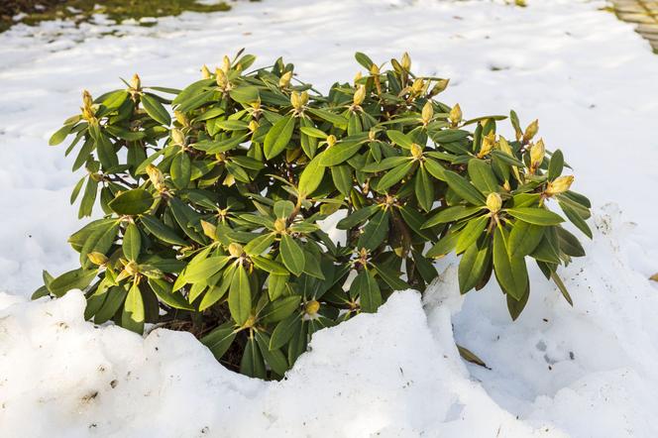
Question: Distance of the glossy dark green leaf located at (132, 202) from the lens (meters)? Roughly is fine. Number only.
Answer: 1.3

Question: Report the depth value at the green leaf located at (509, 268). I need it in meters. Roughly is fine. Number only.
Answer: 1.3

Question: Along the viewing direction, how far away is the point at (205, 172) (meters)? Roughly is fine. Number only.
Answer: 1.4

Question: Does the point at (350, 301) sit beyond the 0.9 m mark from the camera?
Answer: Yes.

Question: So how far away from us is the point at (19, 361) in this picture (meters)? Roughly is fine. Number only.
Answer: 1.3

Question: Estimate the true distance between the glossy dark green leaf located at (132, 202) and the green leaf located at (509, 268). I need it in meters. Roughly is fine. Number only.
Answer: 0.6

